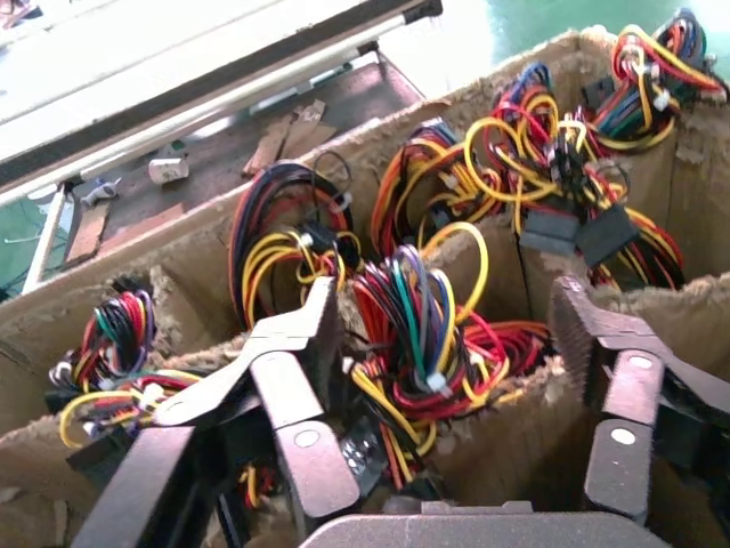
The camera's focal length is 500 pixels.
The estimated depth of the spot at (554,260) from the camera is 8.3 in.
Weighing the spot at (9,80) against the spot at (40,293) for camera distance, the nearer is the spot at (40,293).
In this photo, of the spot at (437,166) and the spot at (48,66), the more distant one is the spot at (48,66).
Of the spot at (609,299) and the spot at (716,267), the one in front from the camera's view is the spot at (609,299).
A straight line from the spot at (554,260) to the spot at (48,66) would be 51.2 in long.
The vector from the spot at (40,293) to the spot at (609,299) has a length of 11.4 in.
